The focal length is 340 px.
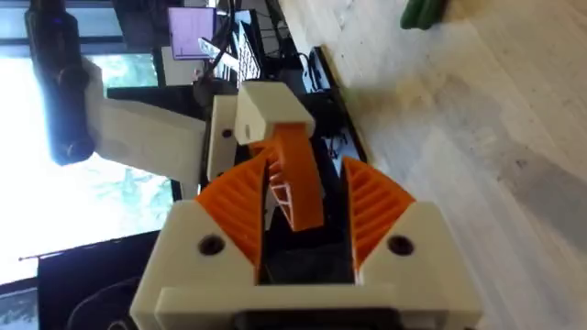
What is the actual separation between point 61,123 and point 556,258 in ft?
1.189

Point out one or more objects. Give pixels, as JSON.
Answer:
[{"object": "window", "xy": [111, 211]}]

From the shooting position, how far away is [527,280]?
230 millimetres

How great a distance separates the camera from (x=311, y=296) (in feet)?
0.316

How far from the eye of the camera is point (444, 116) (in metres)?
0.277

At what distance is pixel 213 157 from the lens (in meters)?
0.262

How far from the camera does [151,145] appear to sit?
0.278 metres

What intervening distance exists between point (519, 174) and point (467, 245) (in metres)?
0.082

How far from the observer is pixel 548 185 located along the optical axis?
0.676 ft

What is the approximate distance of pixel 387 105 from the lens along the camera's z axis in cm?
34.9

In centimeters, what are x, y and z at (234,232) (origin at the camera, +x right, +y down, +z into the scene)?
(-2.3, 2.7, 12.4)

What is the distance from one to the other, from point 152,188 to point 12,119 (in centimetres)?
117.7

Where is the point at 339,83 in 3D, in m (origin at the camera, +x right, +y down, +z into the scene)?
(0.056, -0.100, 0.440)

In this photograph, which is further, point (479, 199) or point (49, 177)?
point (49, 177)

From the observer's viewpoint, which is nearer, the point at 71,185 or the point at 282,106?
the point at 282,106

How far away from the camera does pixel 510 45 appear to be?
0.214 m

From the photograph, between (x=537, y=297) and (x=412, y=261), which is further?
(x=537, y=297)

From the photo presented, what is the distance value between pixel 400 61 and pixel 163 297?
29.2 centimetres
